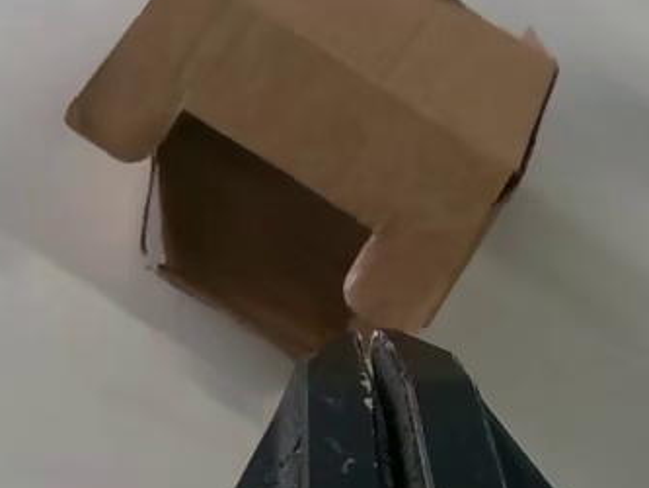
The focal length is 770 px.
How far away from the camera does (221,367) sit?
217 millimetres

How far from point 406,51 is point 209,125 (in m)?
0.052

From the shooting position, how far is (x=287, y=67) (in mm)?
175

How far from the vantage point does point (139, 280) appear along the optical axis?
225mm

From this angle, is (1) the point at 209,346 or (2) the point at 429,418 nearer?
(2) the point at 429,418

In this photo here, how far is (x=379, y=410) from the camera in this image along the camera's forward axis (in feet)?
0.247

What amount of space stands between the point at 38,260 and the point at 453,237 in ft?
0.388

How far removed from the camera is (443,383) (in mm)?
73

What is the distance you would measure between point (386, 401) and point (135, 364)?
0.147 meters

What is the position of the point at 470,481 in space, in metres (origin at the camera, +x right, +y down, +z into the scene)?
(0.012, 0.019, 0.062)

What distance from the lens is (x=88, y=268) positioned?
221 millimetres

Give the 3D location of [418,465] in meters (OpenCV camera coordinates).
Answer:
(0.008, 0.019, 0.064)

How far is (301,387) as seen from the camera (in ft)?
0.254

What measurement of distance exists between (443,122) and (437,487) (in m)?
0.132

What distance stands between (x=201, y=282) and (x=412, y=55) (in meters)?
0.086

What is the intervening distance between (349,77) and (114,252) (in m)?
0.093

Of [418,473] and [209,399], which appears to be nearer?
[418,473]

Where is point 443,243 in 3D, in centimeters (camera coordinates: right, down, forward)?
(2.7, 0.0, 17.8)

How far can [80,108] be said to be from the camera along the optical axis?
7.21 inches

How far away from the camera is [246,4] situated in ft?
0.592
